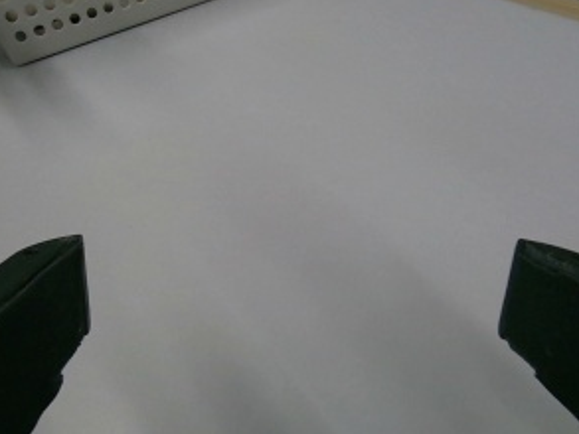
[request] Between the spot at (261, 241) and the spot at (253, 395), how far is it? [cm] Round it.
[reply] 7 centimeters
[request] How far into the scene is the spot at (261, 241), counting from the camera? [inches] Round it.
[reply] 8 inches
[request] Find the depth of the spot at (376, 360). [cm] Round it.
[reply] 16 centimeters
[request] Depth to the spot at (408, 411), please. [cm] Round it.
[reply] 15 centimeters
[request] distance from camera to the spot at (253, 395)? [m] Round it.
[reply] 0.16 meters
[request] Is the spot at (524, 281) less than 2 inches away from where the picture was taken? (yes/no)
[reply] no
